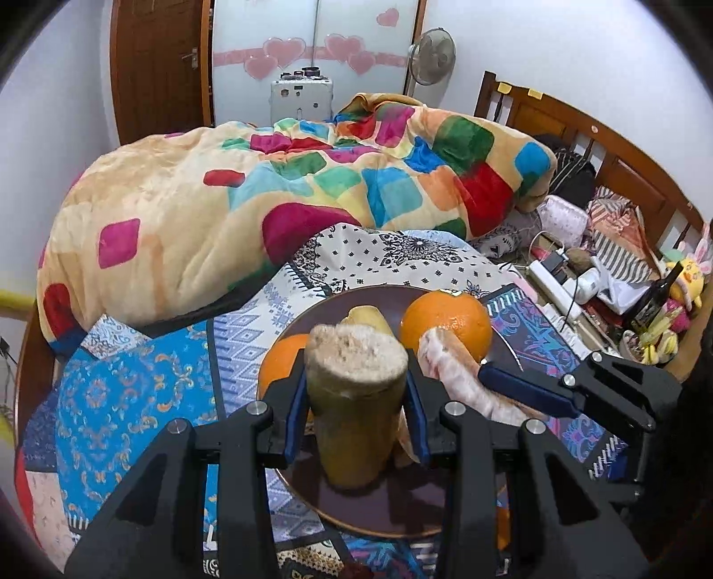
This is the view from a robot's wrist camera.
### Tell me the distance from the viewpoint to the bunched multicoloured blanket at column 268, row 196.
36.9 centimeters

### Depth of point column 383, row 85 from the viewer?
166.6 centimeters

### Say how far the power strip at column 557, row 285 is from the dark round plate at column 392, row 503.
63.1 centimeters

### Who's farther from the camera here, point column 439, row 316 or the power strip at column 557, row 285?
The power strip at column 557, row 285

